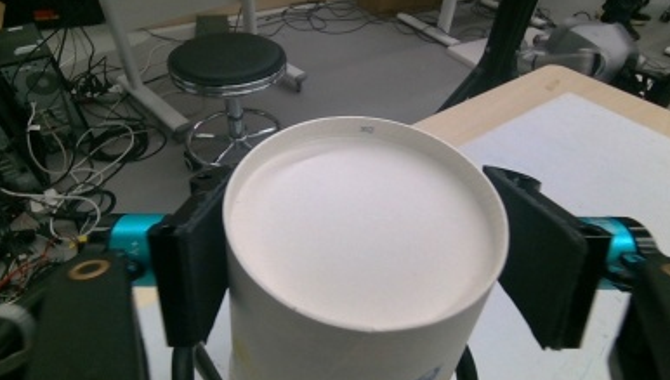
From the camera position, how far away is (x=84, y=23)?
2115 millimetres

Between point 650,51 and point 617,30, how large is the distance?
2.639 feet

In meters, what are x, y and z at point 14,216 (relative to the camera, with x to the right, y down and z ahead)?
(-0.964, 0.079, 1.104)

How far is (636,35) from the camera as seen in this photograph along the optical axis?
7.459ft

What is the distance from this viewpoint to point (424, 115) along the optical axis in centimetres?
160.0

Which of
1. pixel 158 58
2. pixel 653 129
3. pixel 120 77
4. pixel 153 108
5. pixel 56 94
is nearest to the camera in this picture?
pixel 653 129

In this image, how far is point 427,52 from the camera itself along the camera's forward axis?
2.014 meters

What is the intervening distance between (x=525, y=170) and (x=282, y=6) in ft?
7.839

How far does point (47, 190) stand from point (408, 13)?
2153 millimetres

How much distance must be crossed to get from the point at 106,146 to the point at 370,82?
1144mm

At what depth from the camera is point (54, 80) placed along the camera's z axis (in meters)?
1.193

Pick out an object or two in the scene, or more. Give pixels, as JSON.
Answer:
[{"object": "top cup", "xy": [361, 240]}]

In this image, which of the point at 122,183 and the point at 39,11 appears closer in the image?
the point at 122,183

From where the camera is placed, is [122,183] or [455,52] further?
[455,52]

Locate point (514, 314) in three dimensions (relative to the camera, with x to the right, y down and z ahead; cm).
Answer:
(12.9, 9.0, 27.3)

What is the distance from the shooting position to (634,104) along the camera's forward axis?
524mm

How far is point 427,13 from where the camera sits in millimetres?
2370

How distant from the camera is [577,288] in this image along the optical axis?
76 millimetres
